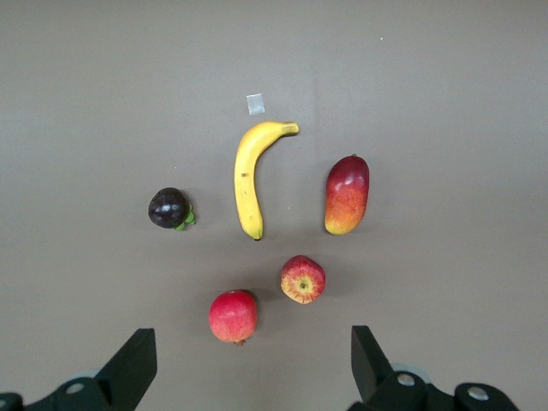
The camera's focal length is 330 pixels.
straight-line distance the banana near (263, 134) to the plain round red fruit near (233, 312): 270 mm
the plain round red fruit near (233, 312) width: 73 mm
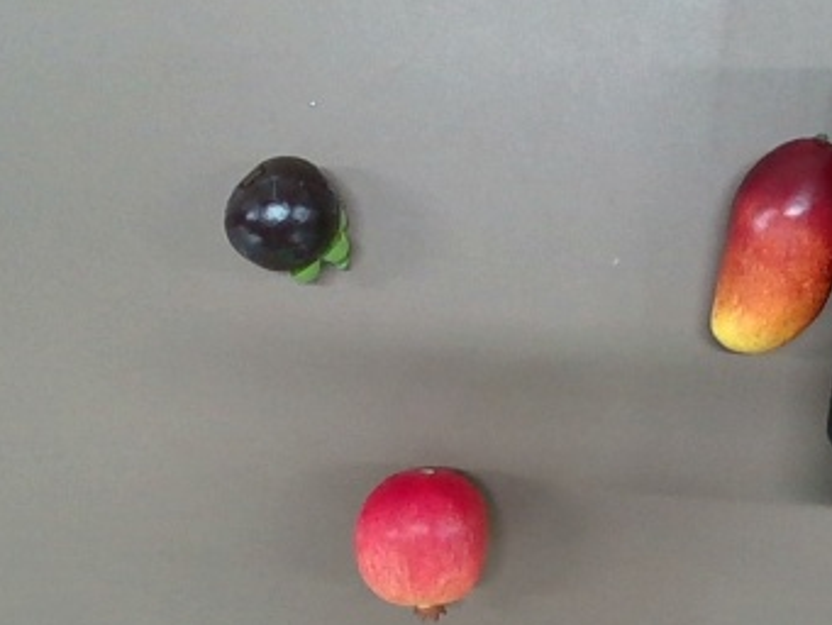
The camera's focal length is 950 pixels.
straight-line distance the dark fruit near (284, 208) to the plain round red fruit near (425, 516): 182 mm
